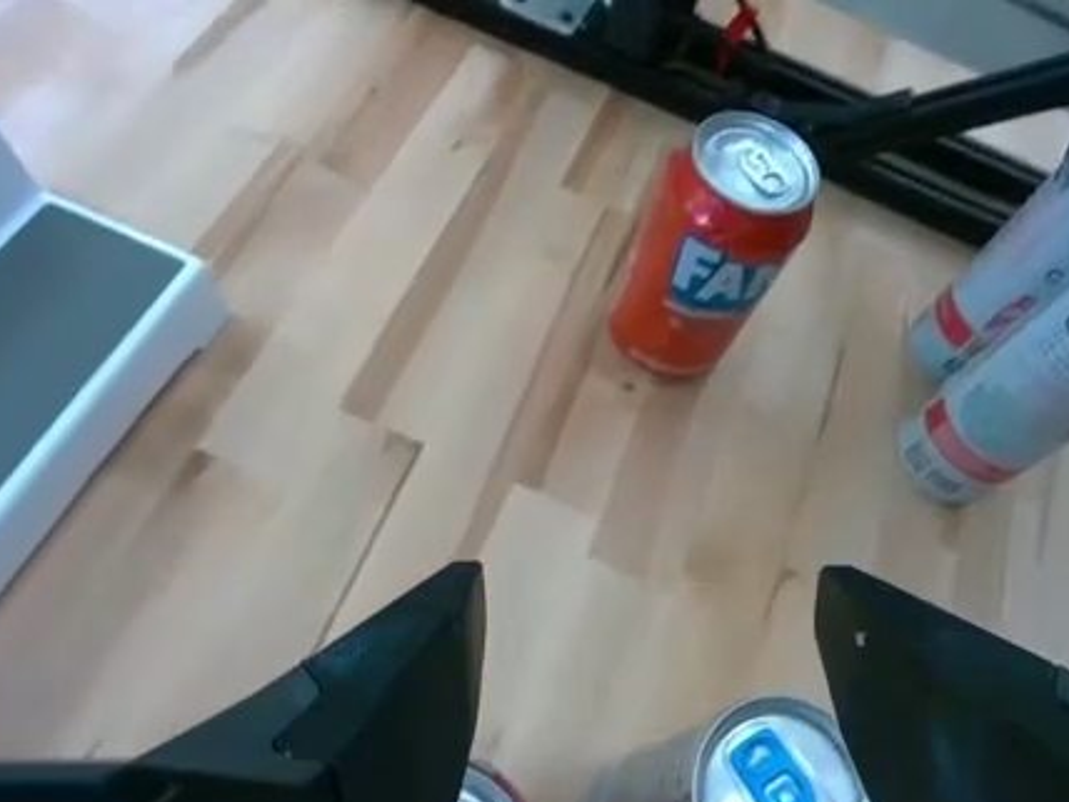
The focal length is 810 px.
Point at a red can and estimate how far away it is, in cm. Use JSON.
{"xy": [725, 228], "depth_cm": 31.9}
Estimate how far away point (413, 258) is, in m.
0.415
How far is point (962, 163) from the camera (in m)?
0.523
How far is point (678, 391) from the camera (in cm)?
41.5
